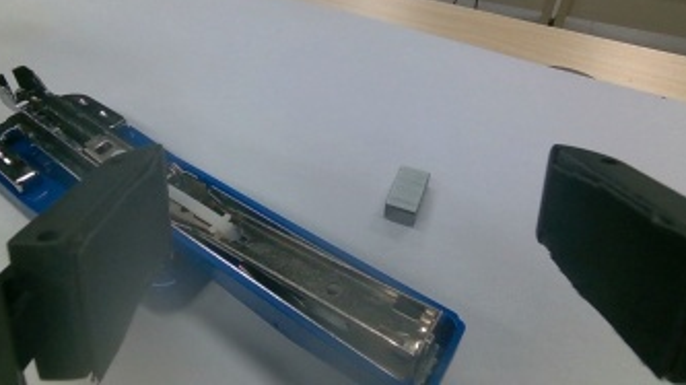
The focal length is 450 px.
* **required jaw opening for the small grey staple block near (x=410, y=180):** 1.3 centimeters.
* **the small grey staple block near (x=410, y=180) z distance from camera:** 18.7 centimeters.
